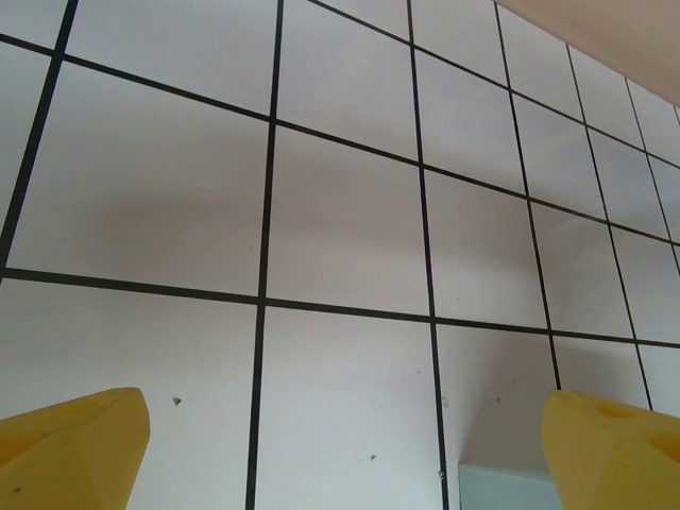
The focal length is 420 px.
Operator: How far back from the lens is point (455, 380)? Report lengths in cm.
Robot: 23.2 centimeters
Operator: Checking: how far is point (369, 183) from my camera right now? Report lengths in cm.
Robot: 24.6 centimeters
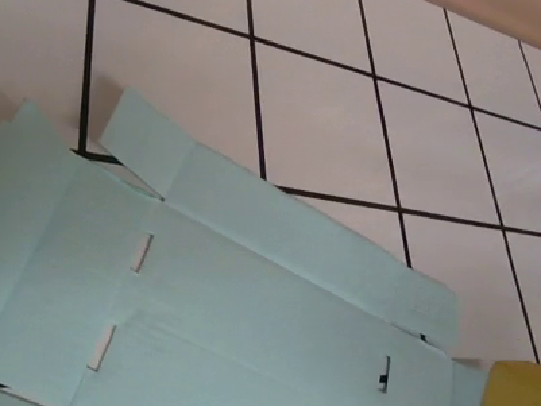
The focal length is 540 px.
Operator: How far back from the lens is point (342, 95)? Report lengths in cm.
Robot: 35.5 centimeters
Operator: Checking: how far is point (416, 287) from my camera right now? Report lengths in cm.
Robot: 32.8 centimeters
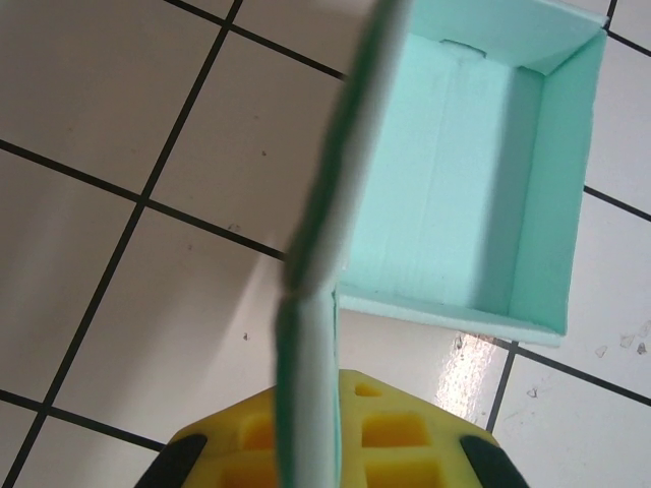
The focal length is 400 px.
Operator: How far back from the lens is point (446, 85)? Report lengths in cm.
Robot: 21.5 centimeters
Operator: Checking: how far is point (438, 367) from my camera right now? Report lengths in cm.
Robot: 20.2 centimeters
